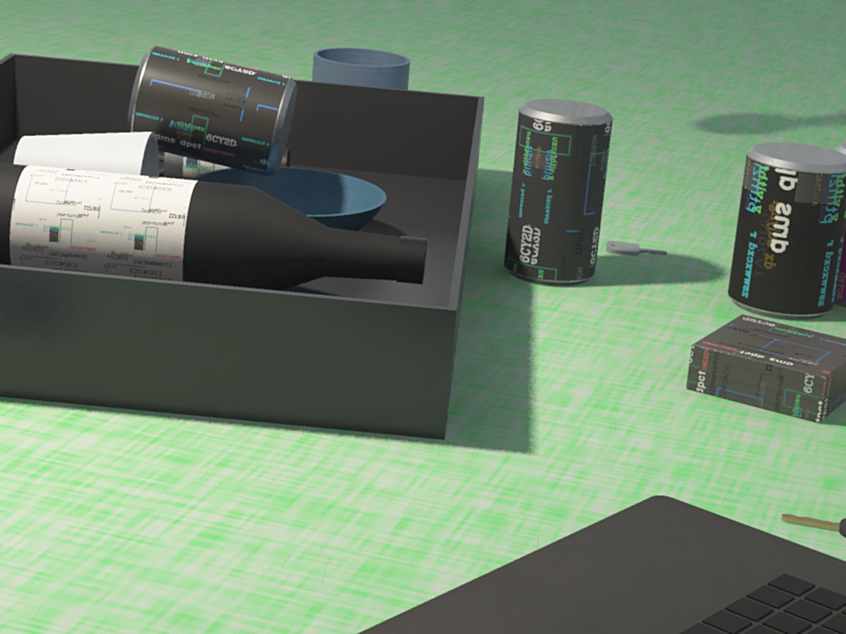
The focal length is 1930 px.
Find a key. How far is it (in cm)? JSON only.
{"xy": [629, 248], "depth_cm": 146.2}
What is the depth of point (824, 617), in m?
0.859
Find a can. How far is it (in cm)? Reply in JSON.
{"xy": [213, 110], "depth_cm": 137.2}
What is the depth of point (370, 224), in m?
1.469
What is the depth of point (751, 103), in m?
2.084
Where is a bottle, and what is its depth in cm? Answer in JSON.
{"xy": [183, 232], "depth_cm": 121.3}
